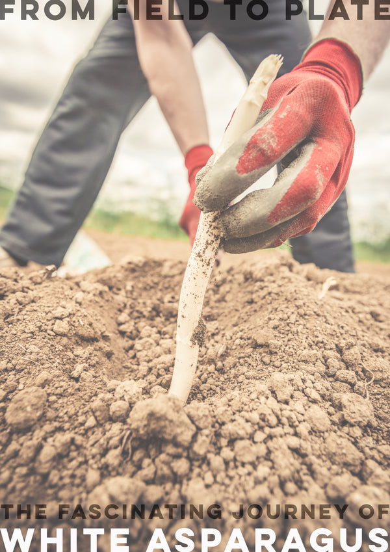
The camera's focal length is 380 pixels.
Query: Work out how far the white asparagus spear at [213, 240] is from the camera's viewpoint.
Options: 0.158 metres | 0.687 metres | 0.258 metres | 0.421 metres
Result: 0.258 metres
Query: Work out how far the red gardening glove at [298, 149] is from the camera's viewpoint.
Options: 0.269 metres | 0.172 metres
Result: 0.269 metres
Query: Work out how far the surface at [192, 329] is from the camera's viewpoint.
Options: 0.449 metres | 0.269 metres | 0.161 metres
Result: 0.269 metres
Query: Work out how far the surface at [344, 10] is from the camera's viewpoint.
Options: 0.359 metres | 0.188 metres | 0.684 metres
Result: 0.359 metres
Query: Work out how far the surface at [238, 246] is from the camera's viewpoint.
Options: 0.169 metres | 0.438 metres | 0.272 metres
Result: 0.272 metres
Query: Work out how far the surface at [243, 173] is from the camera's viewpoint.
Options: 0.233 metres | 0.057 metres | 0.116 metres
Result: 0.233 metres
